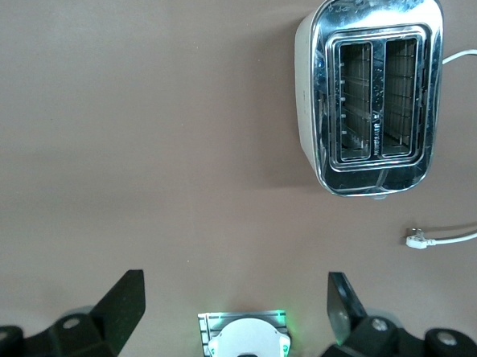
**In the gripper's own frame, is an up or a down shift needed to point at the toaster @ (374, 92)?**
Up.

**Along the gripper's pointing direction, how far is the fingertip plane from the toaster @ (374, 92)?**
~220 mm.

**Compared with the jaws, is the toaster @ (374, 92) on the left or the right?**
Right.

